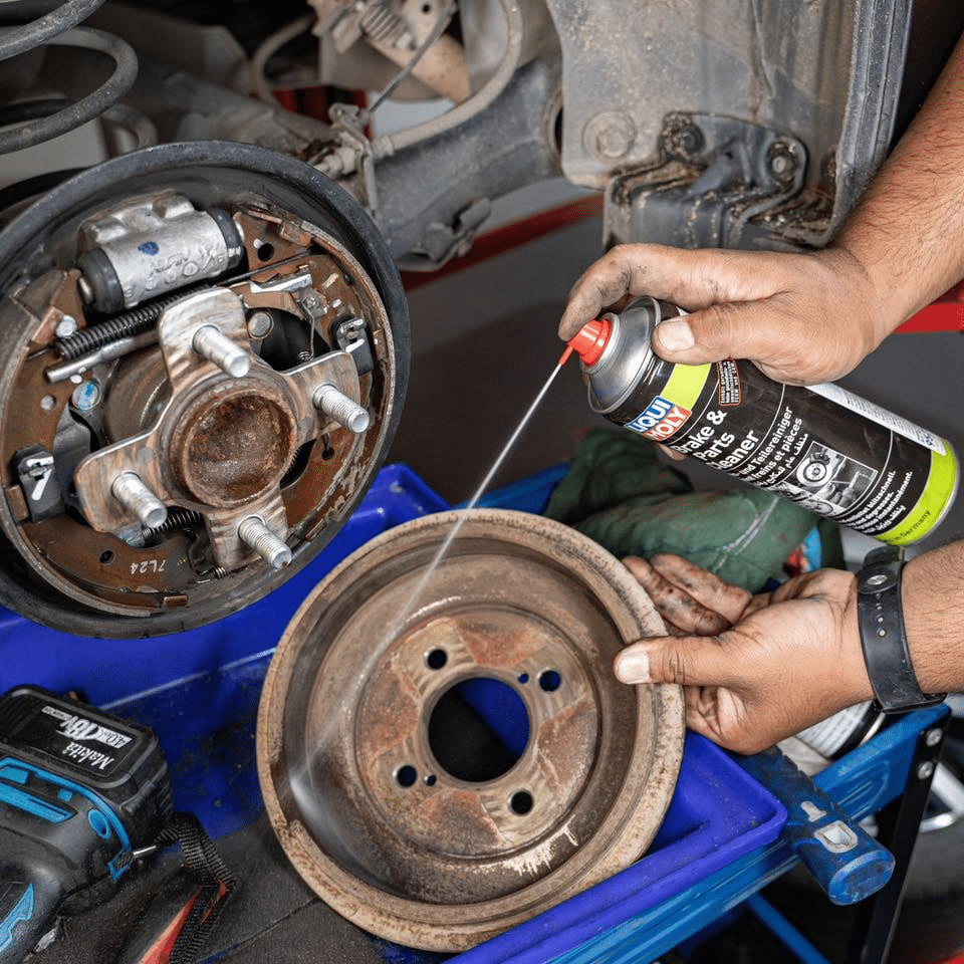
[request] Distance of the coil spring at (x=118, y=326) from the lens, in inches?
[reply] 29.9 in
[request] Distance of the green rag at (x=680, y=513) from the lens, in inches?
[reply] 40.1 in
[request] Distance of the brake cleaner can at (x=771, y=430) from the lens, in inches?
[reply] 34.3 in
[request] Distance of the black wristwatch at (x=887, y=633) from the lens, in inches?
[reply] 34.0 in
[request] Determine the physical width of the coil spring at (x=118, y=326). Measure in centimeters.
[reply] 1.0 cm
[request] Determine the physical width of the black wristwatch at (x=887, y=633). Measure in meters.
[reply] 0.022 m
